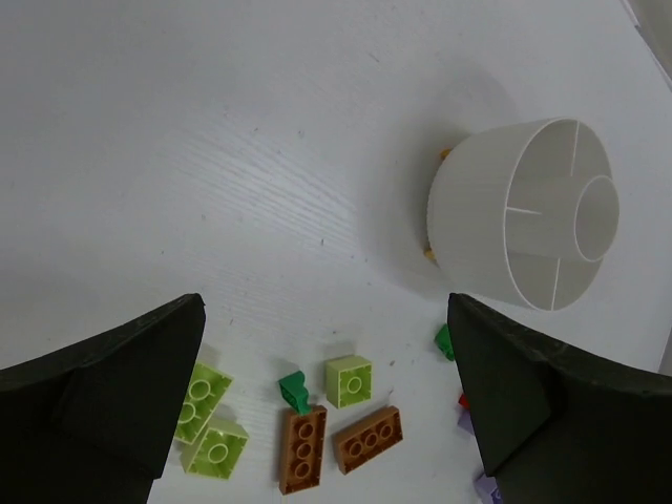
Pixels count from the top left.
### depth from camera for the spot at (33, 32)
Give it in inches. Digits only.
8.2

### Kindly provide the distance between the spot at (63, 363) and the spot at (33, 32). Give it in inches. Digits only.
8.2

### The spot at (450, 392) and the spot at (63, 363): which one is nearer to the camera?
spot at (63, 363)

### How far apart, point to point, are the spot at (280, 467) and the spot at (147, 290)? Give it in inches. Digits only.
6.7

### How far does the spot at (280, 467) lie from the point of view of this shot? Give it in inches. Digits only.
12.3

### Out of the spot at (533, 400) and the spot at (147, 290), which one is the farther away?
spot at (147, 290)

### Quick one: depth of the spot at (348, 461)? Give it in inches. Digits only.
13.4

